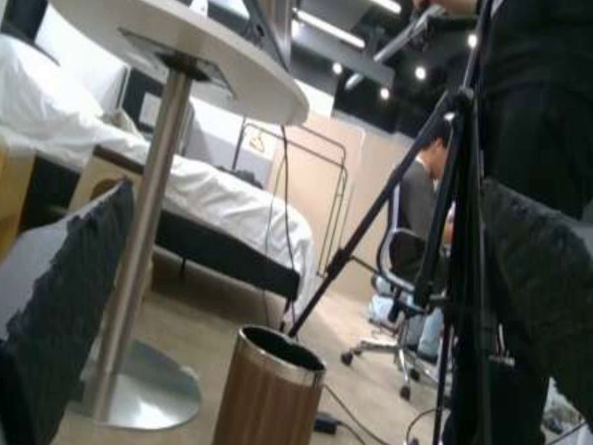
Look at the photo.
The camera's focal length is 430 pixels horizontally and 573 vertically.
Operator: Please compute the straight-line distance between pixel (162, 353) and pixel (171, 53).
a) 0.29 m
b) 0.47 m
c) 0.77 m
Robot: c
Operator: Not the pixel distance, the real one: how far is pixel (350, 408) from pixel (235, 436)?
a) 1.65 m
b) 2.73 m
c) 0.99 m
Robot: c
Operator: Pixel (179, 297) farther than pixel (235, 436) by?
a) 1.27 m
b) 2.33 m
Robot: a
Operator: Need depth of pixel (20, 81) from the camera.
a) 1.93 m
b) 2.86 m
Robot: a
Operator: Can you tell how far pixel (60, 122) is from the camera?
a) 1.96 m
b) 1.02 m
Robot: a
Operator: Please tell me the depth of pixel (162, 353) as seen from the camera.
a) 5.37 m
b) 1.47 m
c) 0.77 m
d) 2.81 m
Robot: b
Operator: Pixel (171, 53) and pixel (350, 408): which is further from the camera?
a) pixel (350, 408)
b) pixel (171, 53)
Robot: a
